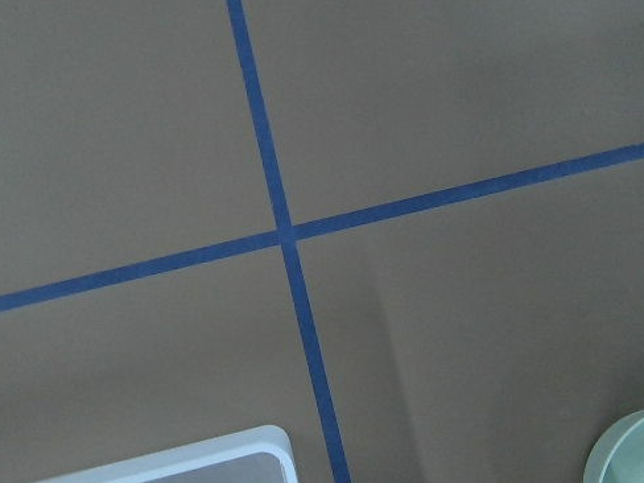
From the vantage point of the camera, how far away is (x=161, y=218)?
1.282 ft

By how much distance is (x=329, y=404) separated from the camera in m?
0.379

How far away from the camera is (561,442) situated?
1.241 feet

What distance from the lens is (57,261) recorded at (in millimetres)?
387

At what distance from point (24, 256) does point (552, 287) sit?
0.335 m

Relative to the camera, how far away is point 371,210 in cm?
39.4

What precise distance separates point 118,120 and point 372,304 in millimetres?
203

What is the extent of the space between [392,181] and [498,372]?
0.448 feet

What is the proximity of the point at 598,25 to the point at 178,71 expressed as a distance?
0.276m

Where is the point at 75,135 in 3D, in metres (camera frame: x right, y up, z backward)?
(-0.160, 0.069, -0.396)

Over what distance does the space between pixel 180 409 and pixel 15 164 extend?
0.626ft

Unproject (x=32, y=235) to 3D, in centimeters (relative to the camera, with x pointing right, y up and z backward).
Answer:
(-18.5, 0.4, -38.8)

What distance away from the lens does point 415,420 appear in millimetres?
379

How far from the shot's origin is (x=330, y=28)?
0.405 metres

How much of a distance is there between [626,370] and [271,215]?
0.791 ft

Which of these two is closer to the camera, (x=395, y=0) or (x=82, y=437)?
(x=82, y=437)

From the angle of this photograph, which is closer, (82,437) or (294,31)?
(82,437)

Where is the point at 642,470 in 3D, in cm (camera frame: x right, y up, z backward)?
(19.5, -14.0, -37.6)

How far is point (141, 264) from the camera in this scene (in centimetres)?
38.7

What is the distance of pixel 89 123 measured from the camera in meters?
0.397

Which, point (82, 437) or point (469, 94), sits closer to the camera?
point (82, 437)
